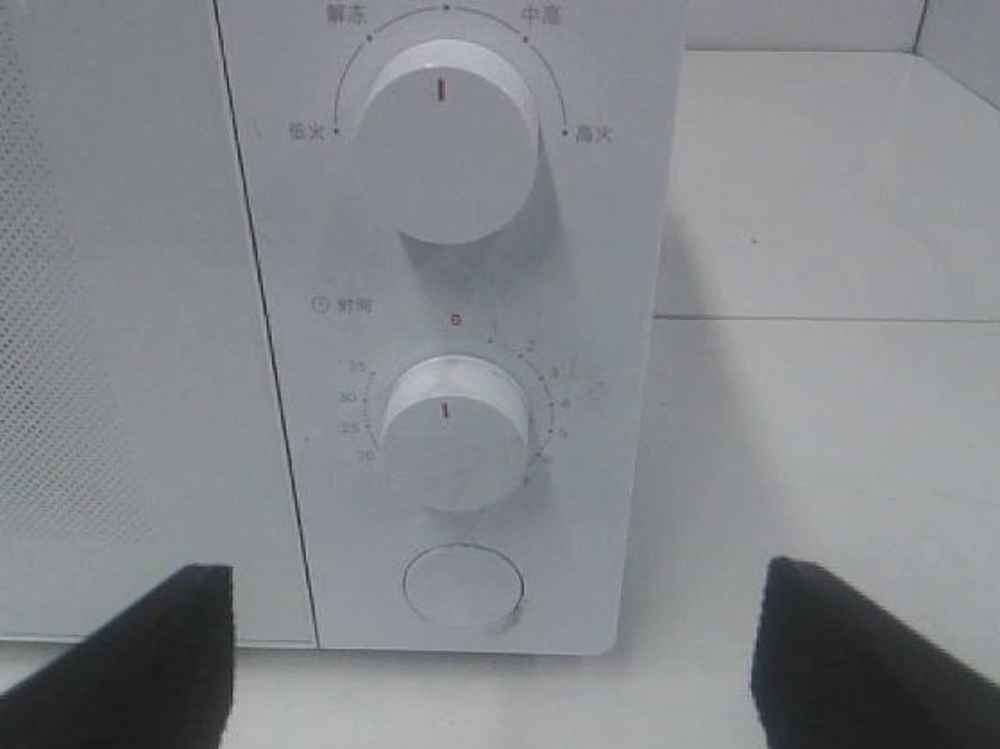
(1) How far should the end effector advance along its axis to be level with the timer knob? No need to be exact.
Solution: About 10 centimeters, forward only.
(2) How much approach distance remains between the fingertips and the round door button? No need to be exact.
Solution: Still 12 centimeters.
